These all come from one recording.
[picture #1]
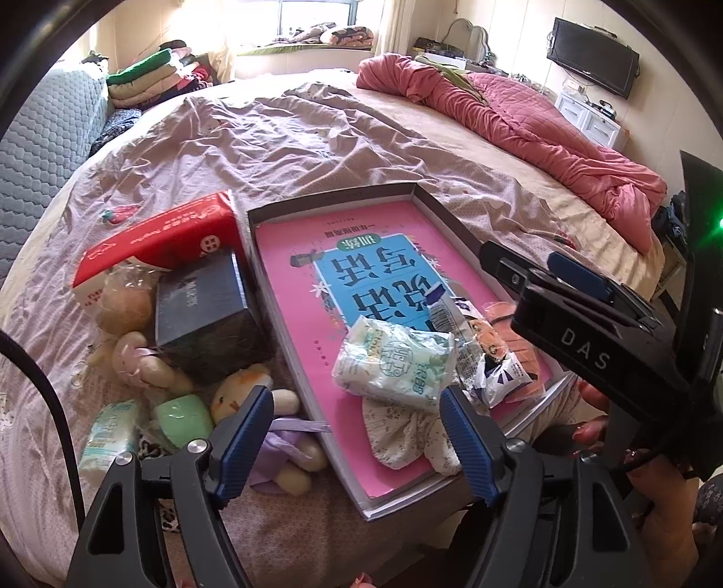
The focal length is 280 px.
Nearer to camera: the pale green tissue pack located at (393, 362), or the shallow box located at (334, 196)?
the pale green tissue pack
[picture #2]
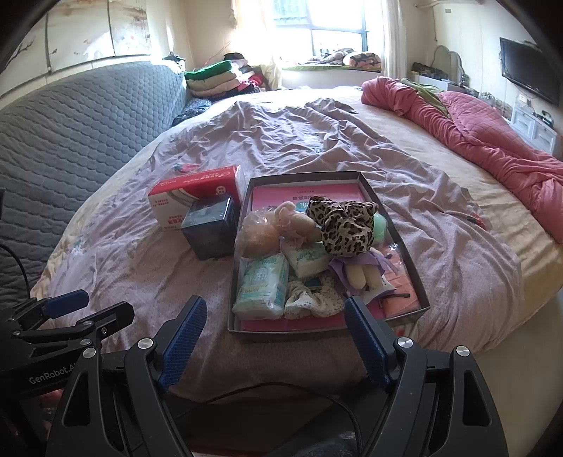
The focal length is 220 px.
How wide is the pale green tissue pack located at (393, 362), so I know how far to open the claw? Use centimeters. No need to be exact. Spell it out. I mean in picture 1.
five centimetres
